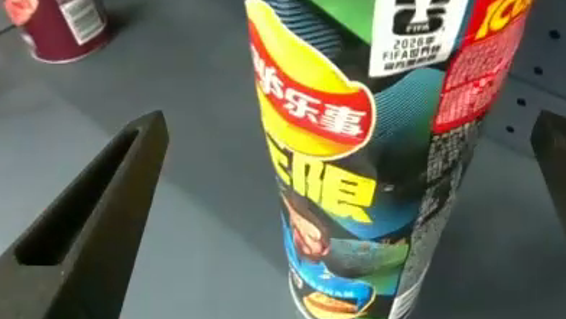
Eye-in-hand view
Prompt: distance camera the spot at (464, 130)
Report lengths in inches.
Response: 4.4 in

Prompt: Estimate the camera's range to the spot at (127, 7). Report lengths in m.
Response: 0.410 m

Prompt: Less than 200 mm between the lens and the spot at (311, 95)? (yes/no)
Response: Yes

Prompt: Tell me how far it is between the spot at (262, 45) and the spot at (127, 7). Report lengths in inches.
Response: 13.8 in

